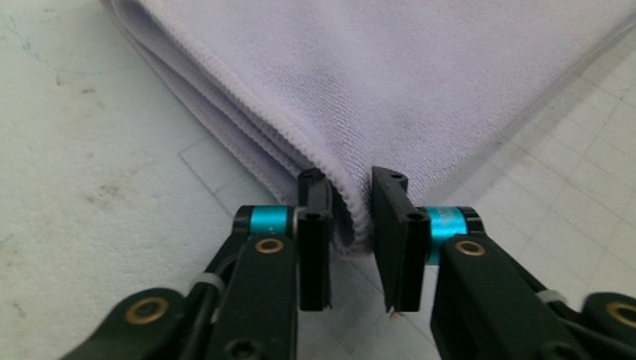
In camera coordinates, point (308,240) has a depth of 7.4 cm.
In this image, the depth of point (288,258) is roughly 6.5 cm.
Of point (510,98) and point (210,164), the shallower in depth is point (210,164).
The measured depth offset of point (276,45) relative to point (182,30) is 2.9 cm.
